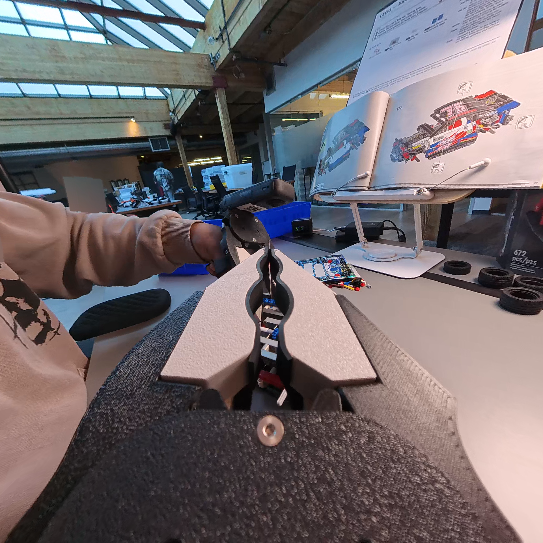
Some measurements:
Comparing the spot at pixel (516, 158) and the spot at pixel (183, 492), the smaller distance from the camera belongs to the spot at pixel (183, 492).
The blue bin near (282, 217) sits eight hundred seventy-eight millimetres from the camera.
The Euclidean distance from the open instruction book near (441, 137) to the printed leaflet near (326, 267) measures three hundred seventeen millimetres.
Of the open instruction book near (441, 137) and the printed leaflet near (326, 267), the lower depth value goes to the open instruction book.
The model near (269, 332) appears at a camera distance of two hundred seventy-five millimetres.
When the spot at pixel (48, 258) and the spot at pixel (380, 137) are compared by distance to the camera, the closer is the spot at pixel (48, 258).
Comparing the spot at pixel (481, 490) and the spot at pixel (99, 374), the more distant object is the spot at pixel (99, 374).
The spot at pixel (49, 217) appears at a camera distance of three hundred sixty-nine millimetres.
